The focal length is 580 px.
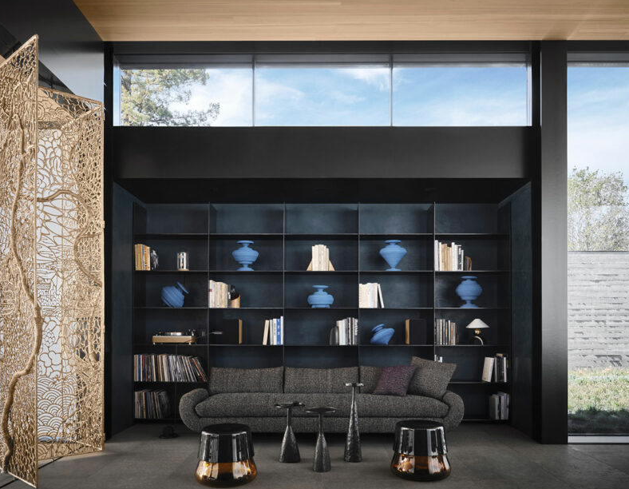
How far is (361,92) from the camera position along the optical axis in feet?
20.8

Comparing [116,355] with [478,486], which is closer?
[478,486]

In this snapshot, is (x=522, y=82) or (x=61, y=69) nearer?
(x=61, y=69)

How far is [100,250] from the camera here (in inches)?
222

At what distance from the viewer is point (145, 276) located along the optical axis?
24.3 ft

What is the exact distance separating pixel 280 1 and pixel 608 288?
176 inches

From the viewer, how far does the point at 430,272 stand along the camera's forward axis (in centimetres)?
706

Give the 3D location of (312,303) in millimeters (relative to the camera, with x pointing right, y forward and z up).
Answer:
(-24, 7067, -718)

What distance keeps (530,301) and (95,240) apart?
457 centimetres

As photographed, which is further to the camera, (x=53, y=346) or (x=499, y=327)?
(x=499, y=327)

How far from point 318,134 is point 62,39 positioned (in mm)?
2590

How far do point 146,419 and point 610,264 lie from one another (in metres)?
5.56

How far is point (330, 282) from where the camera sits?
7.45 metres

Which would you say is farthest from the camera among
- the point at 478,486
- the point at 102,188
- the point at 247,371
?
the point at 247,371

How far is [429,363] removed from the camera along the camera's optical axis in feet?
20.7

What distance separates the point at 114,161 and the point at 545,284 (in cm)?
473

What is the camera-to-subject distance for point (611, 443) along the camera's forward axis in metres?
5.85

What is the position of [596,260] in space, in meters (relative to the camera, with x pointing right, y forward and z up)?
(3.03, 6.19, -0.18)

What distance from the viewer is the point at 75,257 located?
17.9 ft

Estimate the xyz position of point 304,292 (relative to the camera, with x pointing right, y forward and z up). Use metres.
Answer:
(-0.13, 7.42, -0.62)

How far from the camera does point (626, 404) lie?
611cm

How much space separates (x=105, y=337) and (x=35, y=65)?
2973 millimetres

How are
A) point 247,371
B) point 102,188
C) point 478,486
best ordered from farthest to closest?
point 247,371 → point 102,188 → point 478,486
